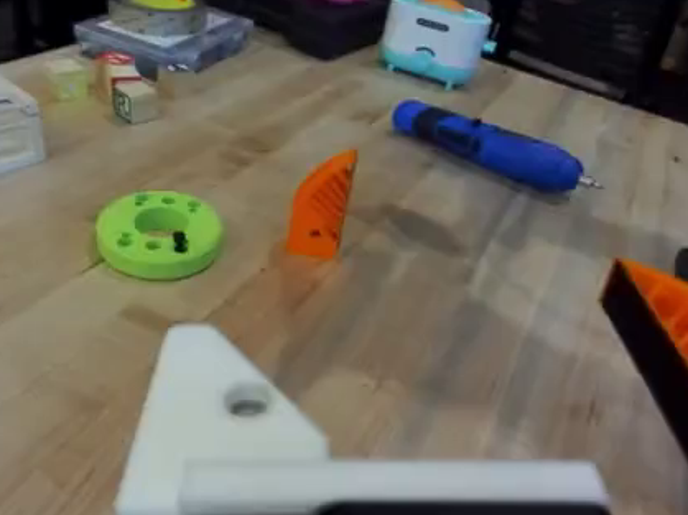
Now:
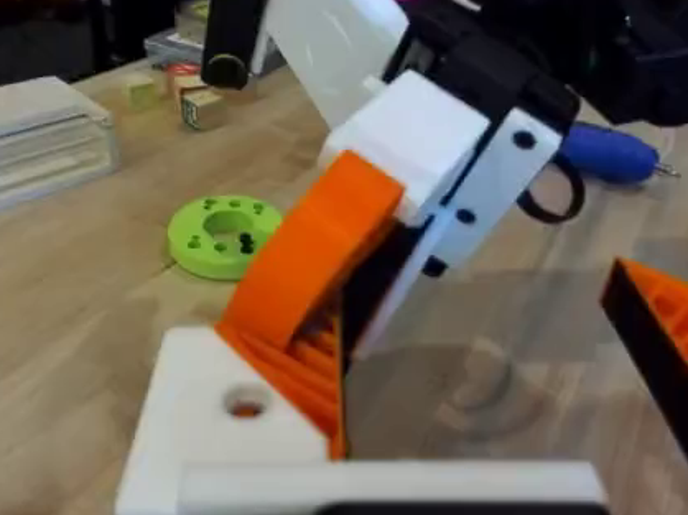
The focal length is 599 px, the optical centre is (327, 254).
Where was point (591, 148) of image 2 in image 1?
[522, 158]
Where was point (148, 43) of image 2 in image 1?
[79, 29]
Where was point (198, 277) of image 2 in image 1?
[128, 276]
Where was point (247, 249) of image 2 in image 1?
[181, 248]
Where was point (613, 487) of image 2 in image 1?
hidden
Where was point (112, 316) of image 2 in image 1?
[33, 317]
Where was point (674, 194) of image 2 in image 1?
[595, 205]
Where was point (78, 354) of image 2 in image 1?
out of view
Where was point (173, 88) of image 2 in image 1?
[104, 77]
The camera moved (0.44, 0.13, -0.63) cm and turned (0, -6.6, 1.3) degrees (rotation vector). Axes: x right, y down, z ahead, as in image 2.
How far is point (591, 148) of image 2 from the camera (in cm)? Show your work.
Match in image 1: (522, 158)
Lens distortion: small
Corrected for the turn = (522, 158) rotated by (0, 6.6, -1.3) degrees = (599, 148)
Parallax in x = 599 - 591 = 8 px, too small to triangulate
Depth: about 57.2 cm
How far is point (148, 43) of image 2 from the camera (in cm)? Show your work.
Match in image 1: (79, 29)
Lens distortion: small
Corrected for the turn = (79, 29) rotated by (0, 6.6, -1.3) degrees = (152, 43)
Parallax in x = 152 - 148 = 4 px, too small to triangulate
Depth: about 71.3 cm
